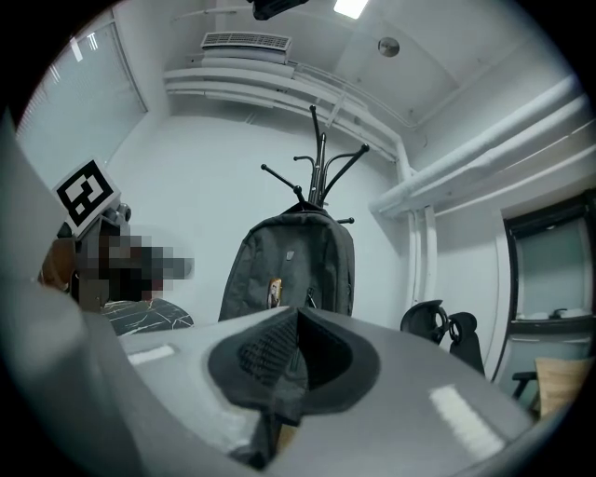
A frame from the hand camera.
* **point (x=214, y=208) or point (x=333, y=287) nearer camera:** point (x=333, y=287)
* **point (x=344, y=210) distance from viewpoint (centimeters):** 132
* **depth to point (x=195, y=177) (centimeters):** 102
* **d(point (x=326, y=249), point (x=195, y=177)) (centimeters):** 135
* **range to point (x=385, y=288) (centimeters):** 126
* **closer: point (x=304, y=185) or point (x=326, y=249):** point (x=326, y=249)
